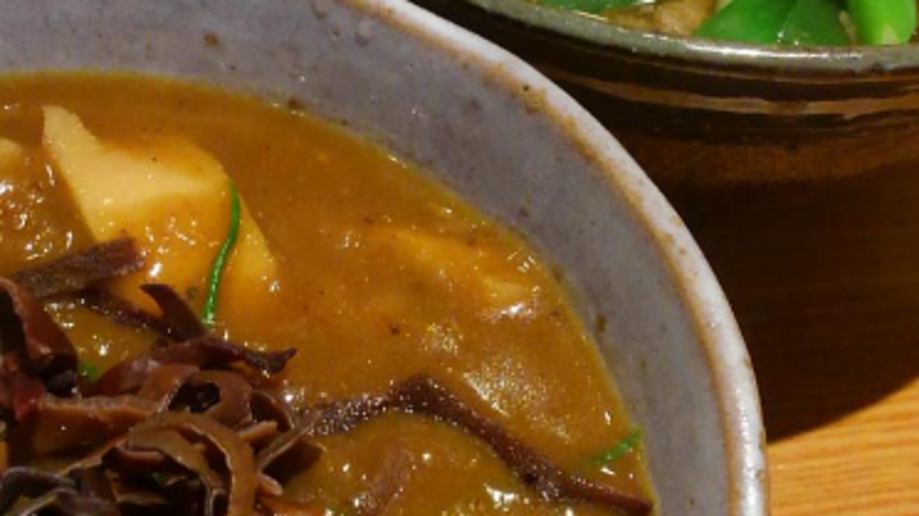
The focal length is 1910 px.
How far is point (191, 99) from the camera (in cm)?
25.7
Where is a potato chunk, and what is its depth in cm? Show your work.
Location: (164, 211)
Opposite edges: (45, 119), (270, 290)
Size in the image = √((270 − 45)² + (290 − 119)²) = 283 px
Real size ≈ 3.7 cm
Depth = focal length × real size ÷ size in the image = 1910 × 3.7 ÷ 283 = 25.0 cm
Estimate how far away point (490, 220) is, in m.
0.25
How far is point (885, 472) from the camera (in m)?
0.28
